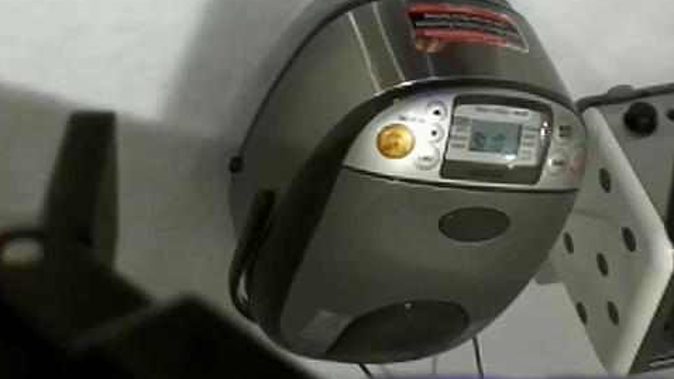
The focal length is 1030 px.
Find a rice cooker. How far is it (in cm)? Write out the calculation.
Location: (374, 248)
Opposite edges: (256, 110), (555, 246)
Size in the image = √((555 - 256)² + (246 - 110)²) = 328 px
Actual size ≈ 25.9 cm
Depth = focal length × actual size / size in the image = 1030 × 25.9 / 328 = 81.3 cm
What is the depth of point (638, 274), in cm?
94.0
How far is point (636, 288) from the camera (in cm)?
94.5
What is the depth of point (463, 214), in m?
0.764
